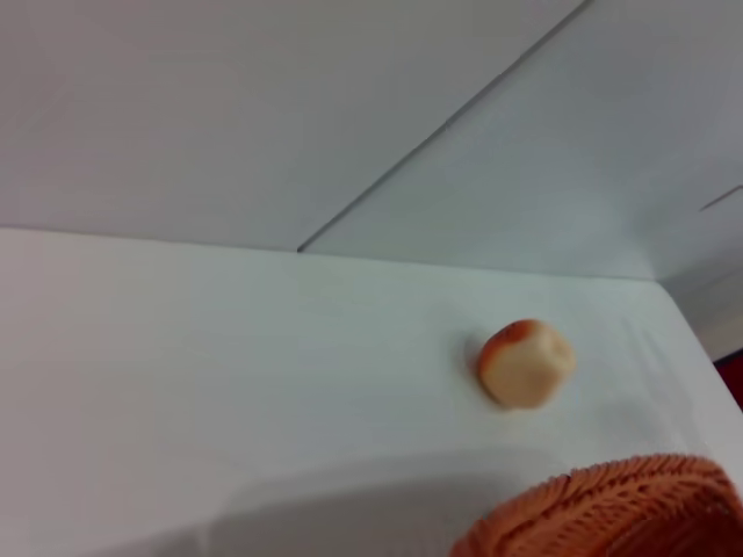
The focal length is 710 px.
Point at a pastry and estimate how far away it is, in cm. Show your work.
Position in the image: (527, 362)
Edges: (490, 397), (556, 332)
Size in pixels = sqrt((556 - 490)^2 + (397 - 332)^2) = 93 px
True size ≈ 6.0 cm
Depth = focal length * true size / size in pixels = 710 * 6.0 / 93 = 45.8 cm
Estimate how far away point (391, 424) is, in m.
0.381
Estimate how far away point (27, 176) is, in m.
0.273
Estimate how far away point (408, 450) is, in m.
0.379
